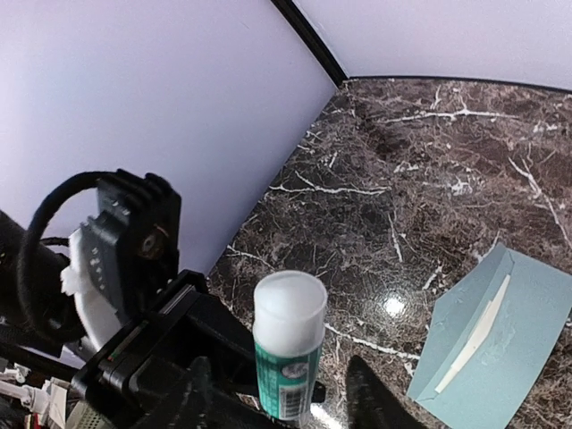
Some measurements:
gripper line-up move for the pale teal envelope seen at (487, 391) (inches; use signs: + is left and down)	(-9.0, 7.5)
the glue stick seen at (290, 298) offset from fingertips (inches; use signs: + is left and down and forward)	(-0.1, -1.2, 0.1)
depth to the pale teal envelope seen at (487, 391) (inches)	9.5
